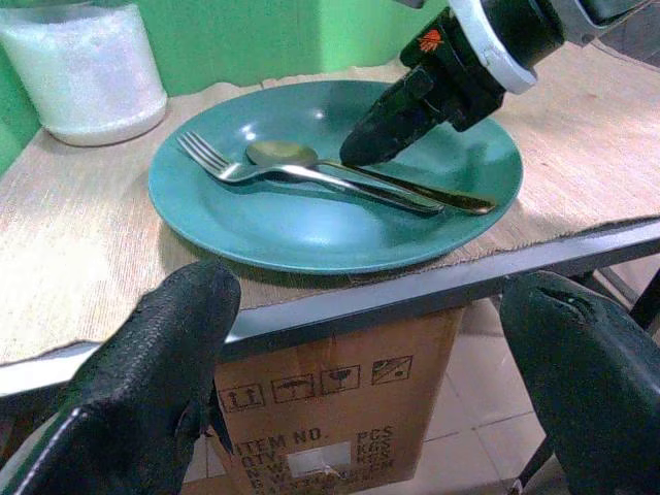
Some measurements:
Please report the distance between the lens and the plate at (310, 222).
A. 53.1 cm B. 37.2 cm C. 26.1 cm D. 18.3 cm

C

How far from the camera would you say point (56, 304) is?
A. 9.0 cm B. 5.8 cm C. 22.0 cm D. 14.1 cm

C

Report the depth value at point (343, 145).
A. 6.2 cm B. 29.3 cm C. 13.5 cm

B

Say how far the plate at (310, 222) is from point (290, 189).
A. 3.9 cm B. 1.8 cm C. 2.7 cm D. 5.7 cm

A

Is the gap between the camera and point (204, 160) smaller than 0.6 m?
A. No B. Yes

B

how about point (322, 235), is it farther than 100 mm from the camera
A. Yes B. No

A

